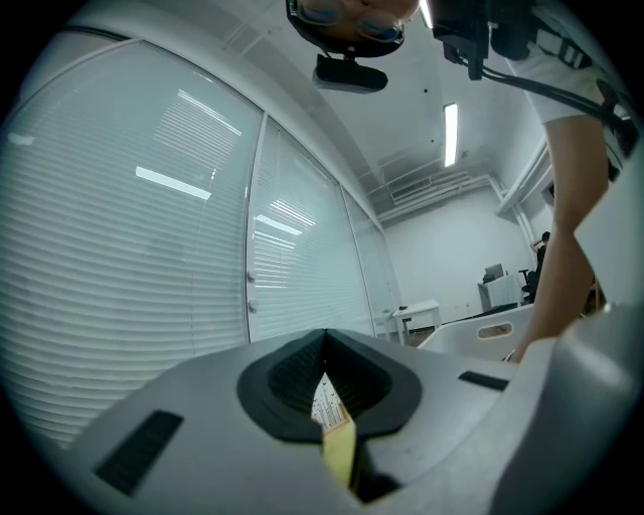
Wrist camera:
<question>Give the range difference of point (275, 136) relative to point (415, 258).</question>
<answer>Approx. -1.96 m.</answer>
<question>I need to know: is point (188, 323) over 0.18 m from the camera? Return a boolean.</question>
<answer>True</answer>
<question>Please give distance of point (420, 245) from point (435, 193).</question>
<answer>Approx. 1.11 m.</answer>
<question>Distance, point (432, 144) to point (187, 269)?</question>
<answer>Approx. 3.37 m.</answer>
